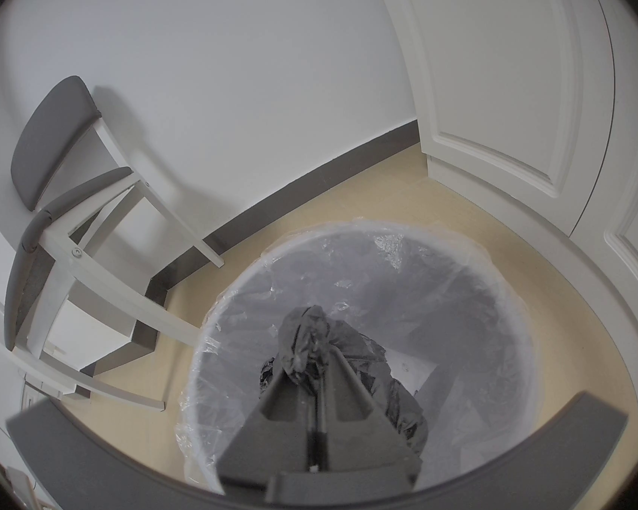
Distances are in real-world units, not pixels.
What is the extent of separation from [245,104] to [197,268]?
1.990 ft

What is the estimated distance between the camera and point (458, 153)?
335mm

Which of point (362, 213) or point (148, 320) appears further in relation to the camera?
point (362, 213)

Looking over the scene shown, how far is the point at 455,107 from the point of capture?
0.267 metres

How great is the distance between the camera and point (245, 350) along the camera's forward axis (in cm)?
16.3

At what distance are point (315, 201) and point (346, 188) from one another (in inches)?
4.54

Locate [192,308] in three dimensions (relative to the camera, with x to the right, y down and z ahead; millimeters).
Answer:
(-418, 184, 563)

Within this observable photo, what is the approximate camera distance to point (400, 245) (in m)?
0.139

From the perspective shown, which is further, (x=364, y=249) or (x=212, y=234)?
(x=212, y=234)

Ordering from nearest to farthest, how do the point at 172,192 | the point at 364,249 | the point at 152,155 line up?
the point at 364,249, the point at 152,155, the point at 172,192

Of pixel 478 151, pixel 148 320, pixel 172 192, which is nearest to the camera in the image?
pixel 148 320

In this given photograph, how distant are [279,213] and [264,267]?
0.522m

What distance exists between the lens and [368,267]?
0.161m

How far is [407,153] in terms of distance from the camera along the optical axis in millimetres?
626

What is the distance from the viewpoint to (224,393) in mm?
131

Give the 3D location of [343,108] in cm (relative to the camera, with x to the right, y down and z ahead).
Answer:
(7.7, -44.7, 50.1)

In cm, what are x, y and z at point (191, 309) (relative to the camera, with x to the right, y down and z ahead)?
(-42.2, 18.5, 56.3)

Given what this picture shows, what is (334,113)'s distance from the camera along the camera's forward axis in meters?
0.506

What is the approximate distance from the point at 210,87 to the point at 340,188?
1.655 ft

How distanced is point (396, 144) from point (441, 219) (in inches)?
15.29

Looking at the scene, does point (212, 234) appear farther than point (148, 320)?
Yes

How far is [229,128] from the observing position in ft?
1.453

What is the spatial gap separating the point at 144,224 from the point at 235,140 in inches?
16.59
